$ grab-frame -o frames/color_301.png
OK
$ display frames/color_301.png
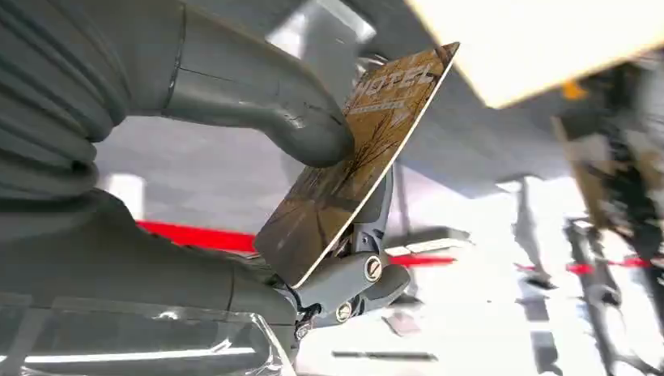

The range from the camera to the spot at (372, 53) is 1.51 meters.
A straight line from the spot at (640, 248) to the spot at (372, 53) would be 1.34 meters long.
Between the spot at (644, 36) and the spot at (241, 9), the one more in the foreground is the spot at (644, 36).
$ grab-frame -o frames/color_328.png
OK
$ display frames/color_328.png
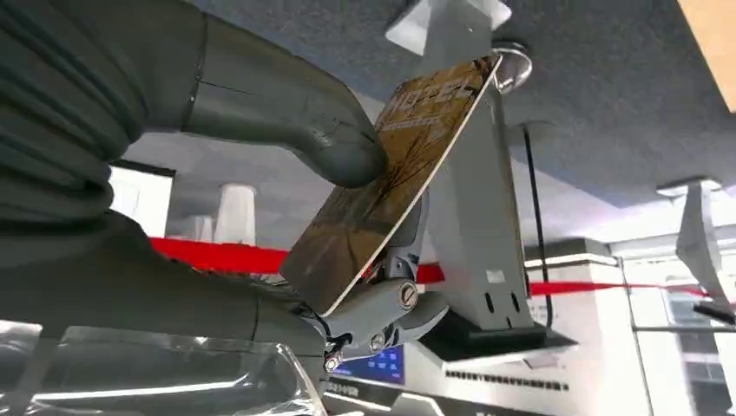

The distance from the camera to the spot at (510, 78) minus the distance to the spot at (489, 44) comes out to 0.36 meters.
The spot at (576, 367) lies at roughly 4.56 meters from the camera.
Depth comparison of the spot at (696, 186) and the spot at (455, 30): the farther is the spot at (696, 186).
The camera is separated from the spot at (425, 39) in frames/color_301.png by 1.44 meters.
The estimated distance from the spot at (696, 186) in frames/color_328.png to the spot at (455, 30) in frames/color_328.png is 2.79 meters.
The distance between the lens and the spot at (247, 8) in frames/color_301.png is 1.24 meters.
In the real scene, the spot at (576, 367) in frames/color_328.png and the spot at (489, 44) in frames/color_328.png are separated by 4.71 meters, point to point.
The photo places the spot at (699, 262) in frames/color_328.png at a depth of 2.67 meters.
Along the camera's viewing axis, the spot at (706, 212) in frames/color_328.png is 2.73 meters out.
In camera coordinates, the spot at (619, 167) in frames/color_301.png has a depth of 1.47 meters.
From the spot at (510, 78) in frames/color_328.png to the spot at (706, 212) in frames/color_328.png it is 2.34 meters.
